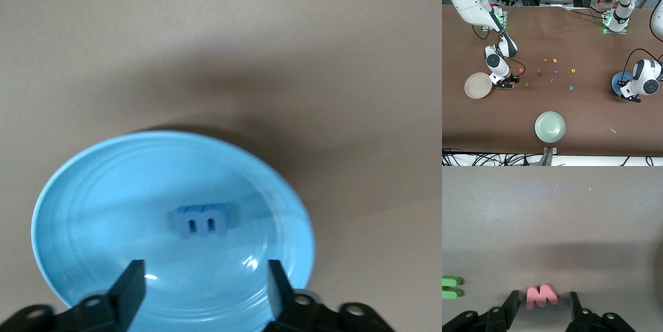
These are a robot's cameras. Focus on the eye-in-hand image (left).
Input: The round mid-blue glossy plate located at column 96, row 208: how far in front of the fingers, along the direction the hand points?
Output: 2.9 cm.
Input: which direction should the robot hand go, and how much, to face the round mid-blue glossy plate located at column 96, row 208 straight on
Output: 8.0 cm to the left / 3.2 cm up.
